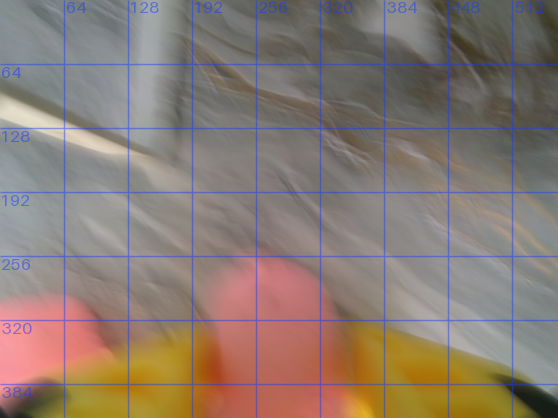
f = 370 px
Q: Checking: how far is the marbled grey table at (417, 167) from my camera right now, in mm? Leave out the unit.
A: 102
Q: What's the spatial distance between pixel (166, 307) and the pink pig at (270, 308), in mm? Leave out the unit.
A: 41
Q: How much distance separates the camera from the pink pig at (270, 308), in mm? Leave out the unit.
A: 78
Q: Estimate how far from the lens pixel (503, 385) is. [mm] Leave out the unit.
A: 62
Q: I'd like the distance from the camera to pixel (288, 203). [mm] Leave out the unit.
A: 103
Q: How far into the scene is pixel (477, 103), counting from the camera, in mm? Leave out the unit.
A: 101
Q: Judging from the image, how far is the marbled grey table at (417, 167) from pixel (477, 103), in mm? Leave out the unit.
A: 24
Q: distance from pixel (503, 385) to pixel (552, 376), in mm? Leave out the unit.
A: 57
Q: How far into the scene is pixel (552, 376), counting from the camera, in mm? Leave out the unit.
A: 102
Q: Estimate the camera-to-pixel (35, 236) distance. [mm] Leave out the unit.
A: 105
